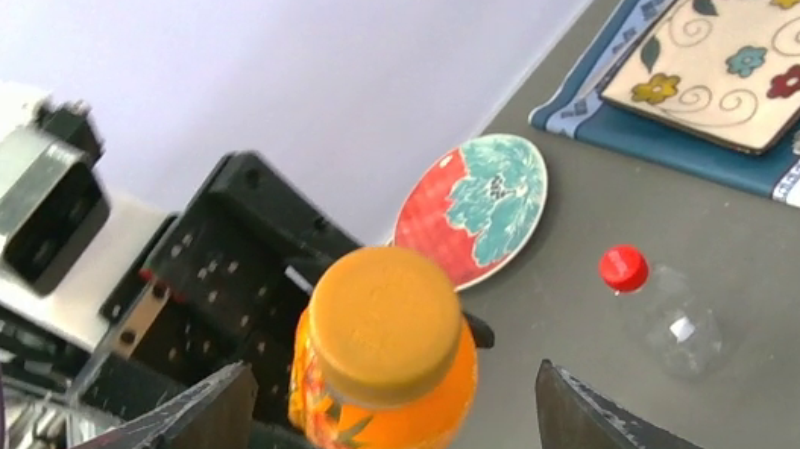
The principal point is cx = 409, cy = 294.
### The camera defines the axes x right, y up, z backward. What's the position of the bottle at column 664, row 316 relative to it in centimetres?
(18.1, -1.5, -42.2)

